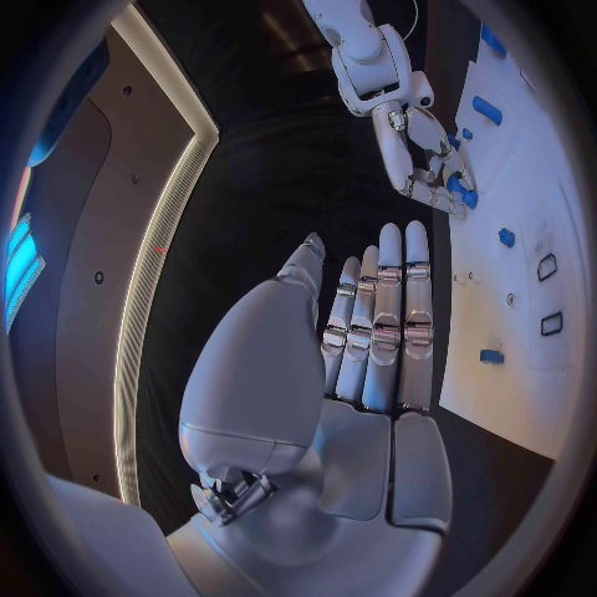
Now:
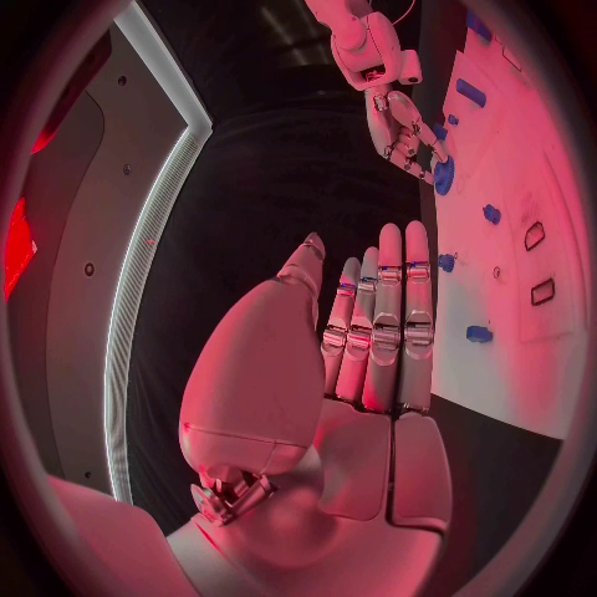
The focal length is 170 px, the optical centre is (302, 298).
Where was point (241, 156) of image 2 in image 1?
[249, 163]
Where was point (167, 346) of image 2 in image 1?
[177, 353]
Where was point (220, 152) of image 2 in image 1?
[227, 159]
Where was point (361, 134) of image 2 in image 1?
[368, 139]
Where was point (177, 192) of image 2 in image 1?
[185, 199]
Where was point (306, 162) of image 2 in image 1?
[314, 169]
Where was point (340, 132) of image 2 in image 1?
[347, 137]
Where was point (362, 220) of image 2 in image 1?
[371, 228]
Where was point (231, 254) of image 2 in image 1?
[241, 263]
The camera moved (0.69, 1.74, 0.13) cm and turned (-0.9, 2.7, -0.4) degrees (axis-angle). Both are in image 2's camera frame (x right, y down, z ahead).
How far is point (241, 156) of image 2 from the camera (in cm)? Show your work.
Match in image 1: (249, 163)
Lens distortion: too large to triangulate
Depth by eye ≈ 89.4 cm
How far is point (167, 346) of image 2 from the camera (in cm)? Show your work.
Match in image 1: (177, 353)
Lens distortion: too large to triangulate
Depth by eye ≈ 74.5 cm
